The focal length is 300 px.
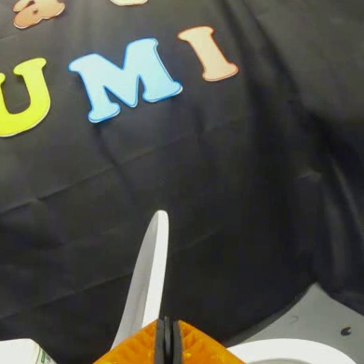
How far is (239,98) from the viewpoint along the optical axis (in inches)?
47.01

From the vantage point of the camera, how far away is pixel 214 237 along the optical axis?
111.0 cm

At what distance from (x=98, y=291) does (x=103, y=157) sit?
1.761ft

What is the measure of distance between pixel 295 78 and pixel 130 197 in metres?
0.850

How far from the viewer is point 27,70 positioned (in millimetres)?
973

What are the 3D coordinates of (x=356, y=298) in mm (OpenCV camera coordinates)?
(764, 570, 1082)

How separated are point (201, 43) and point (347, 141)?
740mm

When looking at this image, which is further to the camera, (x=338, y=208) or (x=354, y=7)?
(x=338, y=208)

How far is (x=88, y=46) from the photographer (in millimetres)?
1042

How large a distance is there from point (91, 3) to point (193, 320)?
1562 millimetres

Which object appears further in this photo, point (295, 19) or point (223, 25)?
point (223, 25)

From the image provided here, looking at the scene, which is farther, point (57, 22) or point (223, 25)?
point (223, 25)

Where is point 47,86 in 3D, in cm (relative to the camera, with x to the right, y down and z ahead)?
(-48.9, -40.3, 98.8)

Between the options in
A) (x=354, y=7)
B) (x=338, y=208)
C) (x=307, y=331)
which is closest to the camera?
(x=354, y=7)

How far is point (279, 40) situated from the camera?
1.118 metres

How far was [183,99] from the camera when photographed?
113.3 cm

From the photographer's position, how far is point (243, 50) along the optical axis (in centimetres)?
120.4

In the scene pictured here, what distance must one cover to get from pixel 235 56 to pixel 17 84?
0.891m

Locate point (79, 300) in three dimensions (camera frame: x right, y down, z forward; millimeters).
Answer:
(-356, 470, 945)

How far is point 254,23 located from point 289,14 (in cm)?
19.2

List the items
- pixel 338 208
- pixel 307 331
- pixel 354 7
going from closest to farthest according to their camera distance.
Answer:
pixel 354 7 → pixel 307 331 → pixel 338 208

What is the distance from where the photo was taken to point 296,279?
4.083ft

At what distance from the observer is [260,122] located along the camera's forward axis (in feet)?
4.058
